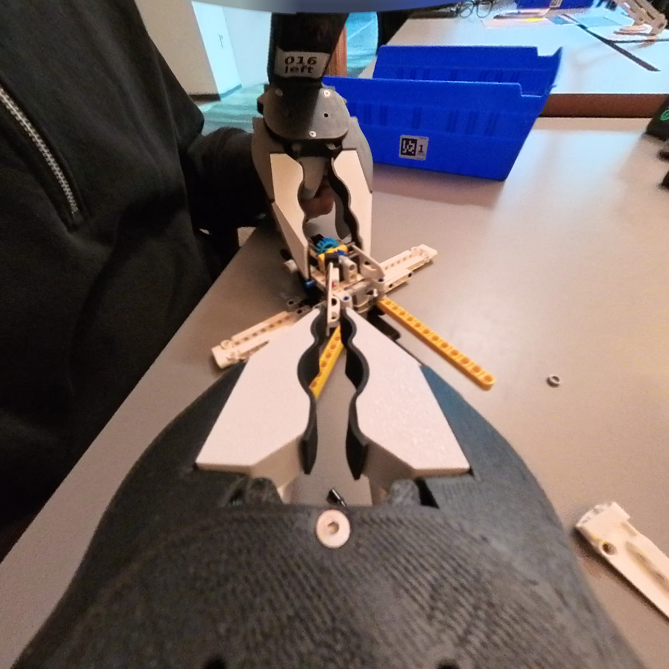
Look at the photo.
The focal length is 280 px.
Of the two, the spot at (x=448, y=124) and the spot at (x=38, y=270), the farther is the spot at (x=448, y=124).
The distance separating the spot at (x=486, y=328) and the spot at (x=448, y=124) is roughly 29.2 cm.
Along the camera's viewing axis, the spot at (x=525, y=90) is 43.9 cm out.
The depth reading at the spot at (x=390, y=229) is 33.4 cm.
